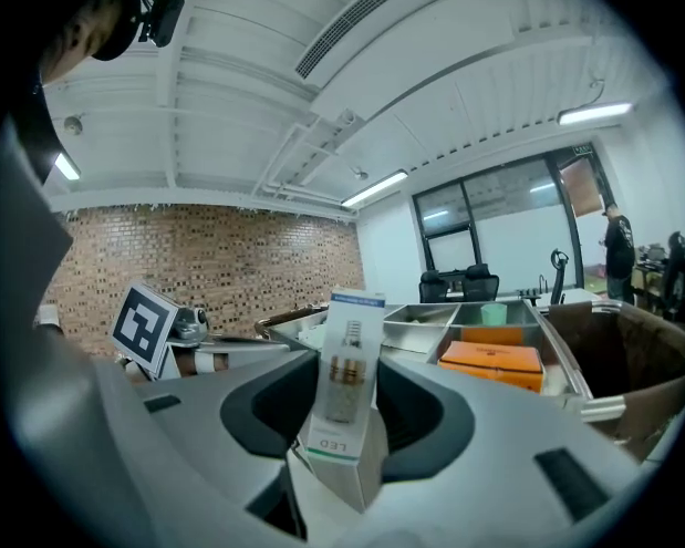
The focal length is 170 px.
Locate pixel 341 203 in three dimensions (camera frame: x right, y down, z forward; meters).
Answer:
(-0.021, -1.193, 2.674)

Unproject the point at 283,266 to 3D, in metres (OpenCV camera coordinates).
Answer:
(-0.912, -0.118, 2.517)

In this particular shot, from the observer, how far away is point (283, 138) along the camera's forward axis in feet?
3.920

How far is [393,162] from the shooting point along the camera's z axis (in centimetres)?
217.5

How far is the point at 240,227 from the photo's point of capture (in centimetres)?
212.0

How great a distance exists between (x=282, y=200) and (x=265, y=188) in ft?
1.538

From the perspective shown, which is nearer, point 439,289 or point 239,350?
point 239,350

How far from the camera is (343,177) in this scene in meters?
2.446

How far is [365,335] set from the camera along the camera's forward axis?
104 millimetres

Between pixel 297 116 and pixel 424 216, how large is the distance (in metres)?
2.505

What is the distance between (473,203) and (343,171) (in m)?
2.091

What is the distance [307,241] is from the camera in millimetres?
2832

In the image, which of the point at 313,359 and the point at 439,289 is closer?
the point at 313,359

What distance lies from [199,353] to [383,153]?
261.9cm

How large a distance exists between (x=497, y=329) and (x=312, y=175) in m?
2.442

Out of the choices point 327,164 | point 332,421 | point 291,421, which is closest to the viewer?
point 291,421

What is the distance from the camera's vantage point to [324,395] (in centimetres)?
10.0

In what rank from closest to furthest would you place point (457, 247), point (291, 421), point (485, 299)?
point (291, 421) → point (485, 299) → point (457, 247)

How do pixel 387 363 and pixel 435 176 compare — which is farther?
pixel 435 176

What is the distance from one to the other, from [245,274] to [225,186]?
1.316 metres

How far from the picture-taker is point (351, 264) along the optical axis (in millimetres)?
3468

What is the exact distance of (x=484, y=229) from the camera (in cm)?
203.0

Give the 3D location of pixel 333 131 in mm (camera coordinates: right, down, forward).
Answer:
(-105, -1587, 1509)
